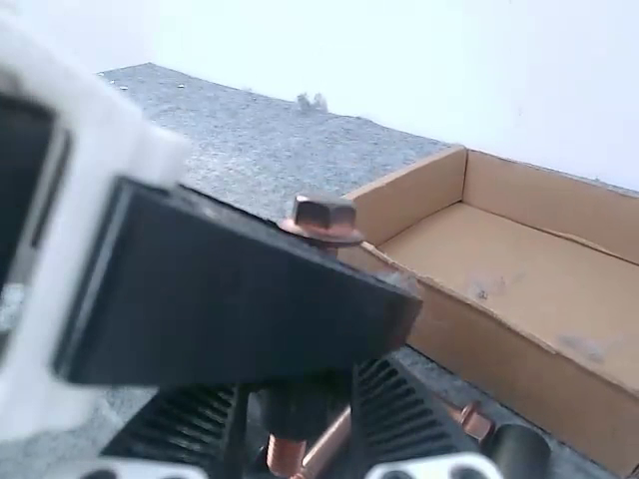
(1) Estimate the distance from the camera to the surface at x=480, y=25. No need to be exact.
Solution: 42 cm
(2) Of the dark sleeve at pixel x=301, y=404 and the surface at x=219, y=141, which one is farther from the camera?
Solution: the surface at x=219, y=141
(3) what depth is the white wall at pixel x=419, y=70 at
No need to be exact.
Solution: 47 cm
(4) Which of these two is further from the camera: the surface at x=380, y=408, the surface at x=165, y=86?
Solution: the surface at x=165, y=86
